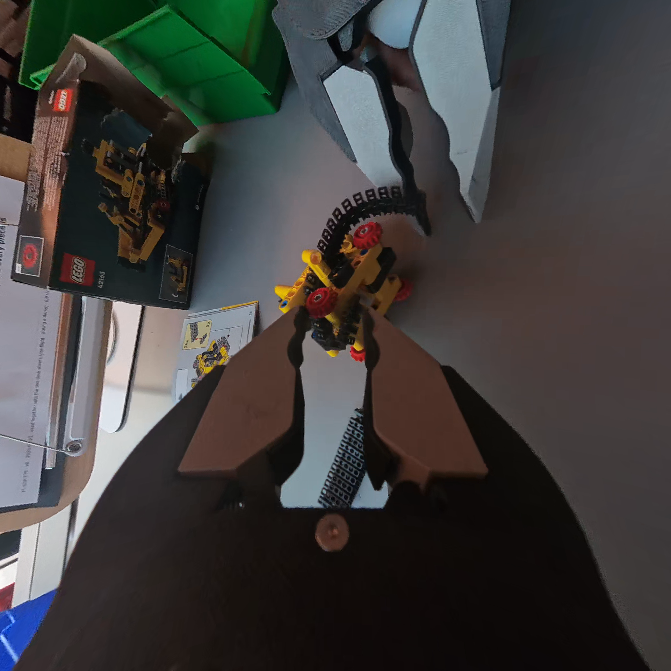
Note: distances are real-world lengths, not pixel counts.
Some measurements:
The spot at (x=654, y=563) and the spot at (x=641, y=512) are 2.2 centimeters apart.
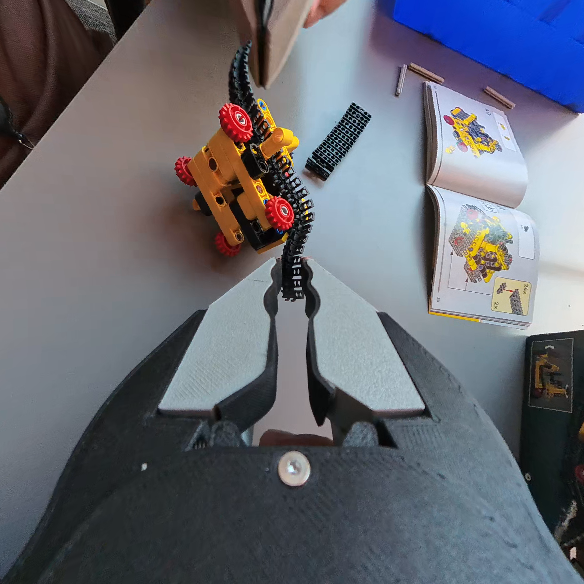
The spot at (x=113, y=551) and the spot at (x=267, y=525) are 2.3 centimeters apart.
